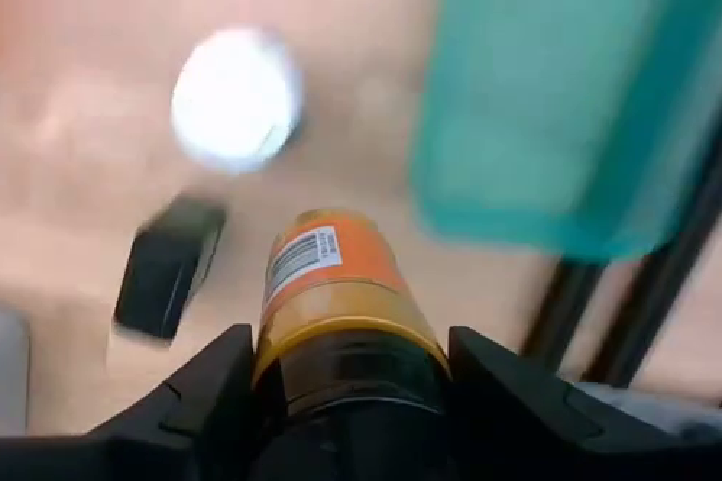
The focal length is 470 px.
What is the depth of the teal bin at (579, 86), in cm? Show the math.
Real span ~ 16.8 cm
Edge pixels: (417, 130), (711, 130)
Span in pixels = 711 - 417 = 294 px
Distance from the camera = focal length * real span / span in pixels = 470 * 16.8 / 294 = 26.9 cm
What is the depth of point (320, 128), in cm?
27.5
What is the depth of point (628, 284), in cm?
31.0
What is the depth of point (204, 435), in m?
0.060
